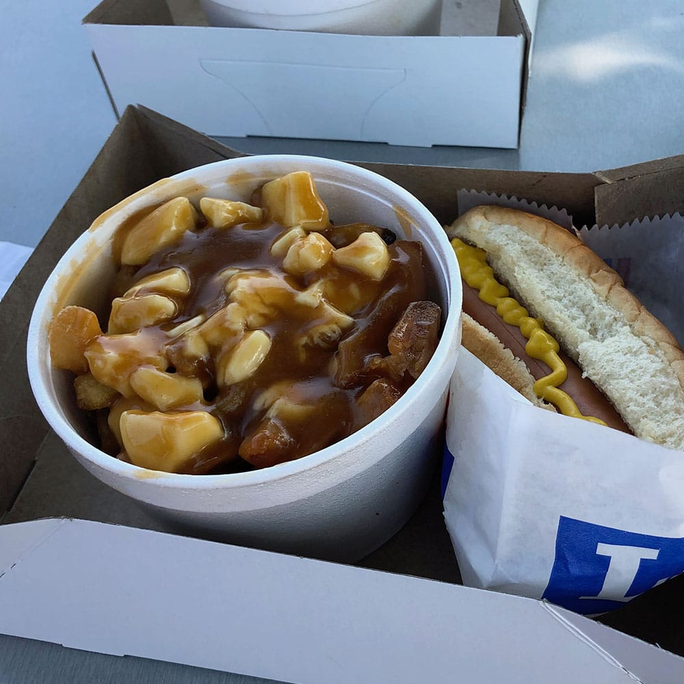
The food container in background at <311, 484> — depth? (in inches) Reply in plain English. Relative to the camera, the food container in background at <311, 484> sits at a depth of 10.2 inches.
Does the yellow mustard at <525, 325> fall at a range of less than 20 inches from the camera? yep
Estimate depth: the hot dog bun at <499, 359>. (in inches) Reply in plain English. Seen from the camera, the hot dog bun at <499, 359> lies at a depth of 12.9 inches.
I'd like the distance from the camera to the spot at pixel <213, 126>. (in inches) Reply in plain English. In camera coordinates, the spot at pixel <213, 126> has a depth of 16.2 inches.
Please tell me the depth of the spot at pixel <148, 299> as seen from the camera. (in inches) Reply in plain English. The spot at pixel <148, 299> lies at roughly 11.0 inches from the camera.
